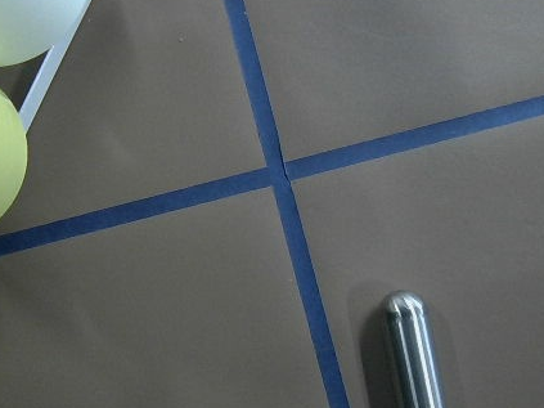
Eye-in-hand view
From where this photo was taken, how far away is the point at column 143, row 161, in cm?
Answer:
The point at column 143, row 161 sits about 30.8 centimeters away.
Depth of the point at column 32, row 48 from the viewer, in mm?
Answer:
Around 227 millimeters.
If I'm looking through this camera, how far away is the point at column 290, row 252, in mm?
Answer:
305 millimeters, roughly.
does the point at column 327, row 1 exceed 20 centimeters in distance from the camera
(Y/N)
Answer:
Y
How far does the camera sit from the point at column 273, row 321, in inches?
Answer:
11.9 inches or so.
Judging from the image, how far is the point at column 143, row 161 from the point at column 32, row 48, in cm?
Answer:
Best guess: 9.2 centimeters.
